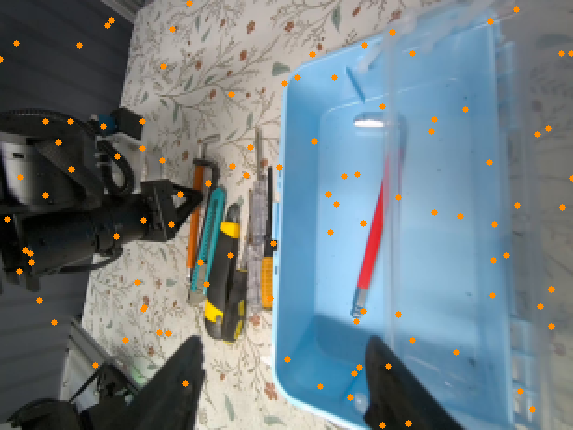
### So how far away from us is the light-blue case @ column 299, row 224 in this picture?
23.6 cm

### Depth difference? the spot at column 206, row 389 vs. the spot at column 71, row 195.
13.0 cm

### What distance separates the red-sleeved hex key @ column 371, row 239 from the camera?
23.3 cm

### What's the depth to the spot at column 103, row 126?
26.9 cm

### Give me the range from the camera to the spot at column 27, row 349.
53.7 cm

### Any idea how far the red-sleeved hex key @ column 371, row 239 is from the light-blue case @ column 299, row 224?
6.9 cm

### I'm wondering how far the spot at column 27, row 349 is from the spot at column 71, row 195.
58.2 cm

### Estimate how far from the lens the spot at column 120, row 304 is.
48.0 cm

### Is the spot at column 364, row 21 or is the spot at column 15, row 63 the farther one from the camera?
The spot at column 15, row 63

